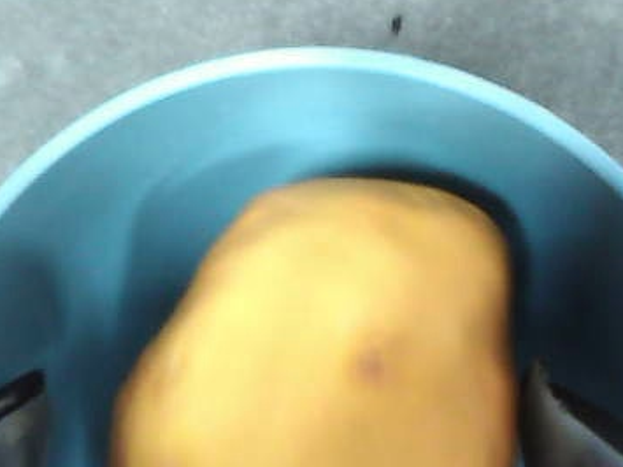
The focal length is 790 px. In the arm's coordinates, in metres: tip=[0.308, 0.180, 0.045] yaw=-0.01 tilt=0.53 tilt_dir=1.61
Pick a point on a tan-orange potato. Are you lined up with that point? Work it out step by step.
Tan-orange potato: at (315, 418)
Where the gripper would land: (285, 392)
Error right in the image ≈ 0.005 m
Error up in the image ≈ -0.002 m
Image right, in the arm's axes = (cos(yaw), sin(yaw)) = (cos(-0.01), sin(-0.01)) = (1.000, -0.010)
Image up, in the arm's axes = (-sin(yaw), cos(yaw)) = (0.010, 1.000)
Move = error right × image right + error up × image up = 0.005 × (1.000, -0.010) + (-0.002) × (0.010, 1.000) = (0.005, -0.002) m
New position = tip + move = (0.308, 0.180) + (0.005, -0.002) = (0.313, 0.178) m
Distance to move = √(0.005² + (-0.002)²) = 0.005 m
Lined up (within 0.02 m)? 0.005 < 0.02, so yes
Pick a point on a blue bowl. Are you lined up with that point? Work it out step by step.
Blue bowl: at (64, 227)
Where the gripper would land: (285, 392)
Error right in the image ≈ -0.036 m
Error up in the image ≈ 0.027 m
Image right, in the arm's axes = (cos(yaw), sin(yaw)) = (cos(-0.01), sin(-0.01)) = (1.000, -0.010)
Image up, in the arm's axes = (-sin(yaw), cos(yaw)) = (0.010, 1.000)
Move = error right × image right + error up × image up = -0.036 × (1.000, -0.010) + 0.027 × (0.010, 1.000) = (-0.036, 0.027) m
New position = tip + move = (0.308, 0.180) + (-0.036, 0.027) = (0.272, 0.207) m
Distance to move = √((-0.036)² + 0.027²) = 0.045 m
Lined up (within 0.02 m)? 0.045 ≥ 0.02, so no
